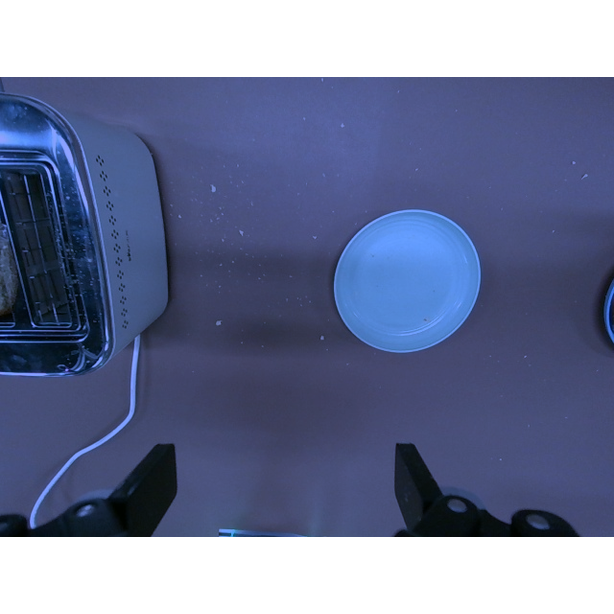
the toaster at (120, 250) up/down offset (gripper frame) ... up 0.105 m
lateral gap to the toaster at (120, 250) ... left 0.176 m
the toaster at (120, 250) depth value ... 0.363 m
